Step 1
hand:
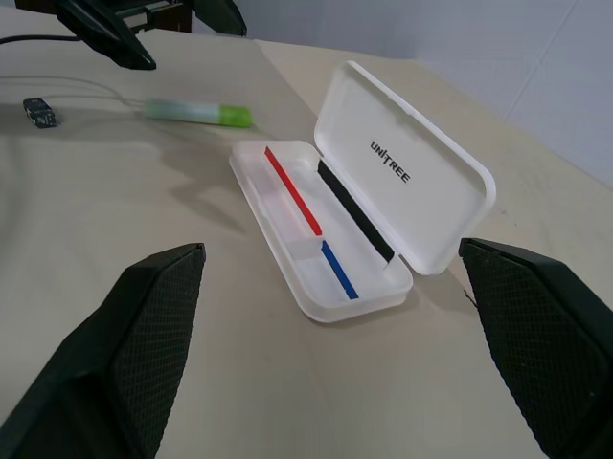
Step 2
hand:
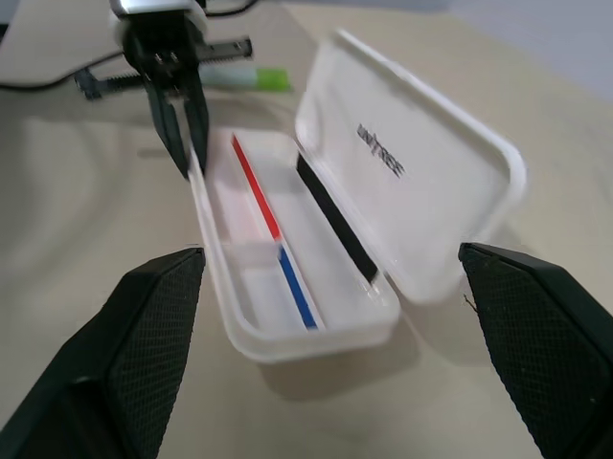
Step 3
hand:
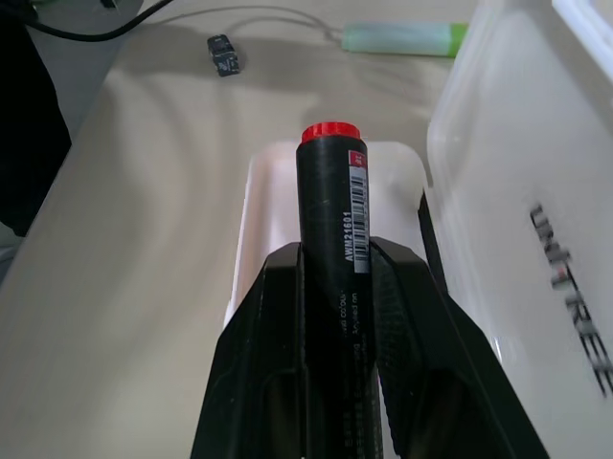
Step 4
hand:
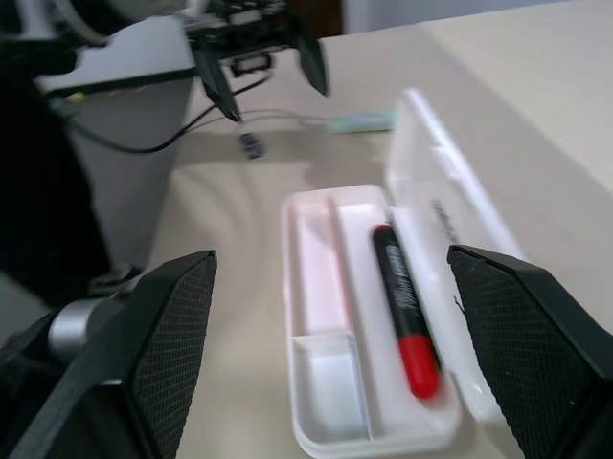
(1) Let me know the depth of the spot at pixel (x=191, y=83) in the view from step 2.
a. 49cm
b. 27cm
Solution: b. 27cm
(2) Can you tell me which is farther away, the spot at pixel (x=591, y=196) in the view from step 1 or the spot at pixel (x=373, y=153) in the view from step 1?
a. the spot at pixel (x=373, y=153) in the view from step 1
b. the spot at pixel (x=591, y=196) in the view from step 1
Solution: b. the spot at pixel (x=591, y=196) in the view from step 1
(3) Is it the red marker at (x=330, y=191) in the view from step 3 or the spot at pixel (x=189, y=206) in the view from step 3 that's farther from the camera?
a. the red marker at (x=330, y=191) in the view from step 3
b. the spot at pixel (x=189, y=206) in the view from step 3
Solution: b. the spot at pixel (x=189, y=206) in the view from step 3
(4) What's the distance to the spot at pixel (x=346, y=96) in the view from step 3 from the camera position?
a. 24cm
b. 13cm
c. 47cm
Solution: a. 24cm
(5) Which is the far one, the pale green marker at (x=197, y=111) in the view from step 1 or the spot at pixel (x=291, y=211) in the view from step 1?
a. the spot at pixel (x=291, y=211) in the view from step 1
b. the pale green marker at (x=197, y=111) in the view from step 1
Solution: b. the pale green marker at (x=197, y=111) in the view from step 1
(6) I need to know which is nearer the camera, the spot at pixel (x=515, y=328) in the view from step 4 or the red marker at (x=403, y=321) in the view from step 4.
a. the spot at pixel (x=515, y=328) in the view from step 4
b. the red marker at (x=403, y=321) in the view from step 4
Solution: a. the spot at pixel (x=515, y=328) in the view from step 4
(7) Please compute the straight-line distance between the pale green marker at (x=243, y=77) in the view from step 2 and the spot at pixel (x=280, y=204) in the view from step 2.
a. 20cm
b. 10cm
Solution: a. 20cm
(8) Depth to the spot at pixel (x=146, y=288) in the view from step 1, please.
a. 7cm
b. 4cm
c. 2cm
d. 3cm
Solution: a. 7cm
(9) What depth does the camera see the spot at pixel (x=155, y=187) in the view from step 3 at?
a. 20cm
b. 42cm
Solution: a. 20cm
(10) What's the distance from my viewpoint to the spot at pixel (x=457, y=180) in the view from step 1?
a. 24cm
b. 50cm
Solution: a. 24cm
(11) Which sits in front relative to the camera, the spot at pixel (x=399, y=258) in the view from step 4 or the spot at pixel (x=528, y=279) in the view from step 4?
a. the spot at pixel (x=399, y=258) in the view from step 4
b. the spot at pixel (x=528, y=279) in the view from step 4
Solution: b. the spot at pixel (x=528, y=279) in the view from step 4
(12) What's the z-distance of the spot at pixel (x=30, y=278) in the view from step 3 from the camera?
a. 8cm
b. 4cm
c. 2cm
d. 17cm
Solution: d. 17cm
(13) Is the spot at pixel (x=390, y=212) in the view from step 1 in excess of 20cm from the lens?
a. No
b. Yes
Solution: b. Yes
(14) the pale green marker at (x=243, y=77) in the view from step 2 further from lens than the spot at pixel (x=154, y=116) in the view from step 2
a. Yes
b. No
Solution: a. Yes
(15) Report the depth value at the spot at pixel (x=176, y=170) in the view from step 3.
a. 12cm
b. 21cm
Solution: b. 21cm
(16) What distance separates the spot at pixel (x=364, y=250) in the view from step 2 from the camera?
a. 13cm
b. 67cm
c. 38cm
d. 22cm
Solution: d. 22cm
